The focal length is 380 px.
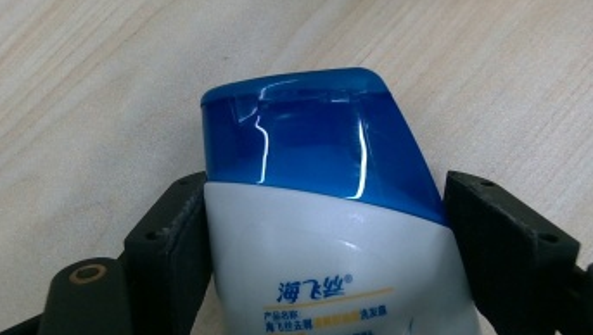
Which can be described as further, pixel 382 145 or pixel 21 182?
pixel 21 182

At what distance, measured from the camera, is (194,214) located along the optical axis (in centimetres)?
7.2

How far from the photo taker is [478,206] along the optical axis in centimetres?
7.7

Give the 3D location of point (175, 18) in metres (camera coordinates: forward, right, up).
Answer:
(0.110, -0.036, 0.044)

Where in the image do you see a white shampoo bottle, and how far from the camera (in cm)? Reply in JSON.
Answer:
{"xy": [337, 259], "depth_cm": 7.1}

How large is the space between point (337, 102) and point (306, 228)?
0.084 ft

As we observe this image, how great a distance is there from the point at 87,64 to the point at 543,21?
0.443 ft

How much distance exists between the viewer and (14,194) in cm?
10.8

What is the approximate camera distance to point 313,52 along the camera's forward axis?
110mm

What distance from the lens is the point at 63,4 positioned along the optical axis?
4.34 inches

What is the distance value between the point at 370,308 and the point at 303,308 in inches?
0.51

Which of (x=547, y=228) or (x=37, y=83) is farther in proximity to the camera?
(x=37, y=83)

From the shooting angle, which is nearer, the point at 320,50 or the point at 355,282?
the point at 355,282

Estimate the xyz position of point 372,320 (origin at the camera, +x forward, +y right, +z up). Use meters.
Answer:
(0.071, 0.014, -0.029)

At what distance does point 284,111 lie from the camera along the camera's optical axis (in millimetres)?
75

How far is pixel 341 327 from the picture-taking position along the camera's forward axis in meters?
0.07

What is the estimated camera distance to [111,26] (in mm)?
110
